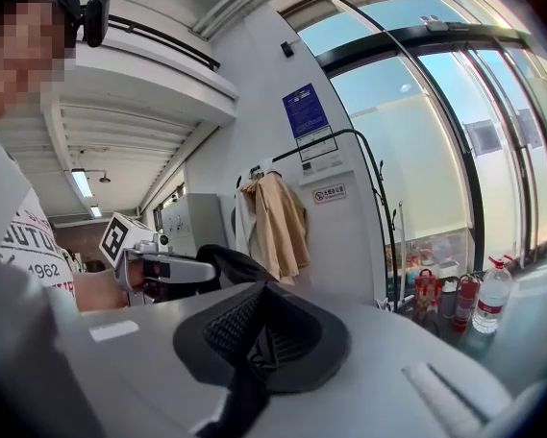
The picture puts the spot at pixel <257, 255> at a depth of 0.89 metres.
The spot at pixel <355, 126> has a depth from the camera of 1.16 metres.
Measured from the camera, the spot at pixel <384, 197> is 0.70 metres away.
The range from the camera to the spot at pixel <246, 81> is 1.31 metres.
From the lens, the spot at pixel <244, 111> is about 1.38 metres away.
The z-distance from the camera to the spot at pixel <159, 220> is 3.75 metres.
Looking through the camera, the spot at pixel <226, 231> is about 1.73 metres away.
